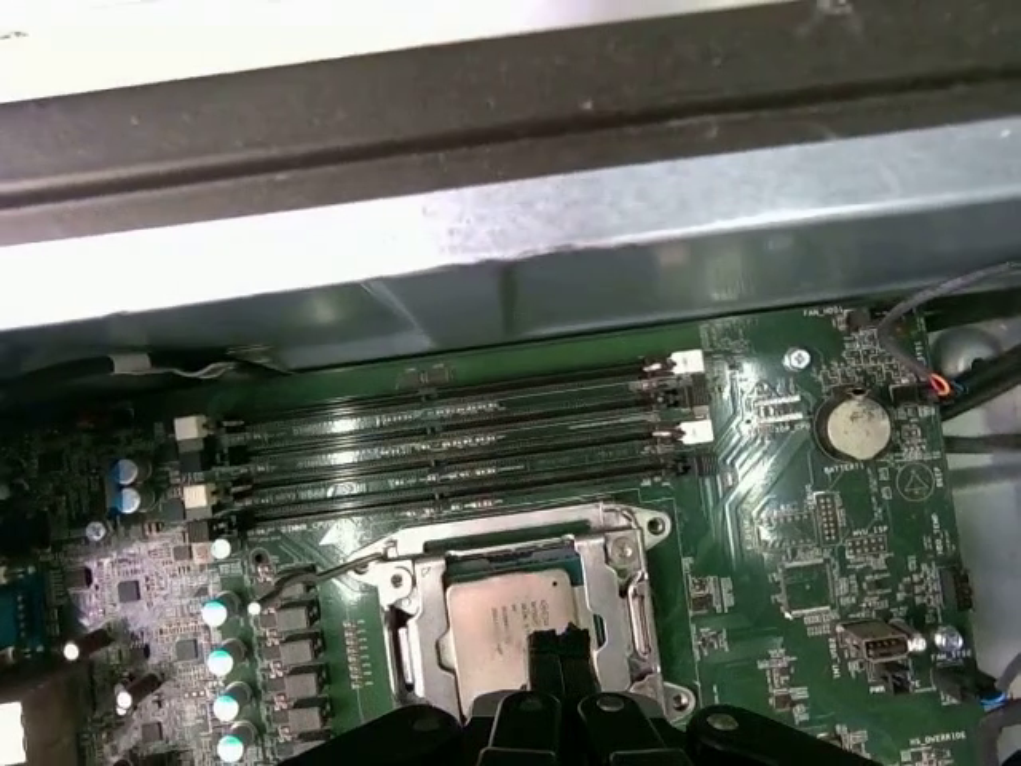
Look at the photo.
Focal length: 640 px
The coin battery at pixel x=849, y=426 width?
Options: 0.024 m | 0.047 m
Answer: 0.024 m
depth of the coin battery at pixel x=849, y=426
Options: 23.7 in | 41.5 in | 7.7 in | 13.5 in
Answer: 7.7 in
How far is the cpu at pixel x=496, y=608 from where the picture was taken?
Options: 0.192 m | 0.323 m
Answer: 0.192 m
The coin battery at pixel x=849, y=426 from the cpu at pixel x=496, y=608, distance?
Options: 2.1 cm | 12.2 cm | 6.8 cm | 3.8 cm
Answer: 12.2 cm
